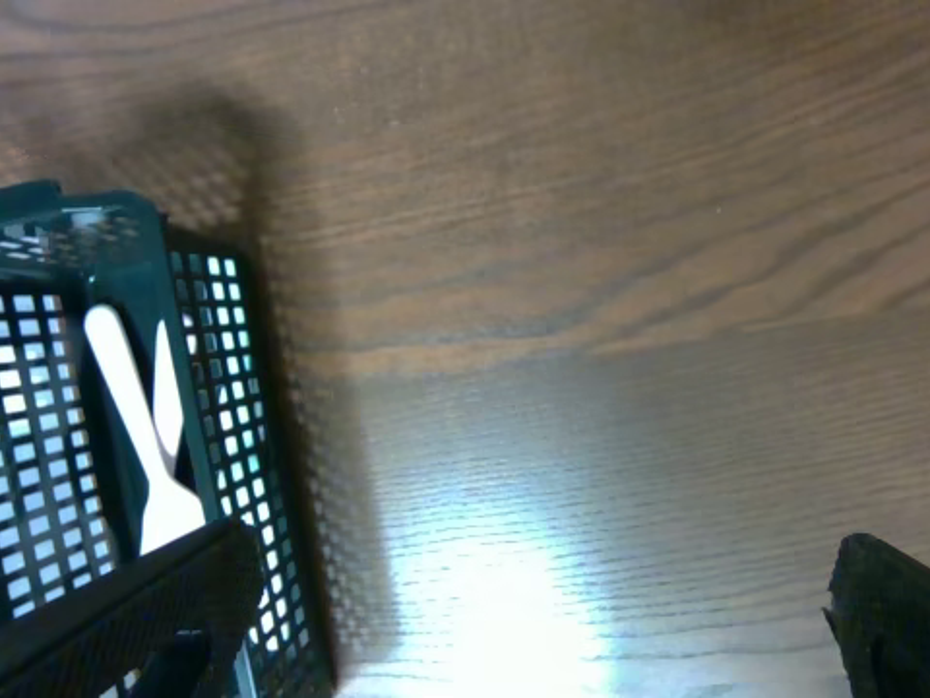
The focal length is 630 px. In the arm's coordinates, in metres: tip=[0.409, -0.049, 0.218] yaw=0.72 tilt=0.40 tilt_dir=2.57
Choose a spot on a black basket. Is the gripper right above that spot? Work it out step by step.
Black basket: at (39, 253)
Where the gripper would land: (594, 395)
Offset right in the picture ≈ -0.265 m
Offset up in the picture ≈ 0.068 m
Picture right, in the arm's axes = (cos(yaw), sin(yaw)) = (cos(0.72), sin(0.72)) = (0.752, 0.659)
Picture up, in the arm's axes = (-sin(yaw), cos(yaw)) = (-0.659, 0.752)
Move = offset right · picture right + offset up · picture up = -0.265 · (0.752, 0.659) + 0.068 · (-0.659, 0.752) = (-0.244, -0.123) m
New position = tip + move = (0.409, -0.049) + (-0.244, -0.123) = (0.165, -0.172) m
Distance to move = √((-0.244)² + (-0.123)²) = 0.273 m
Lined up (within 0.02 m)? 0.273 ≥ 0.02, so no
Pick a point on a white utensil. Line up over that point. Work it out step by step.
White utensil: at (173, 516)
Where the gripper would land: (594, 395)
Offset right in the picture ≈ -0.224 m
Offset up in the picture ≈ -0.069 m
Picture right, in the arm's axes = (cos(yaw), sin(yaw)) = (cos(0.72), sin(0.72)) = (0.752, 0.659)
Picture up, in the arm's axes = (-sin(yaw), cos(yaw)) = (-0.659, 0.752)
Move = offset right · picture right + offset up · picture up = -0.224 · (0.752, 0.659) + (-0.069) · (-0.659, 0.752) = (-0.123, -0.200) m
New position = tip + move = (0.409, -0.049) + (-0.123, -0.200) = (0.286, -0.249) m
Distance to move = √((-0.123)² + (-0.200)²) = 0.235 m
Lined up before the move (within 0.02 m)? 0.235 ≥ 0.02, so no
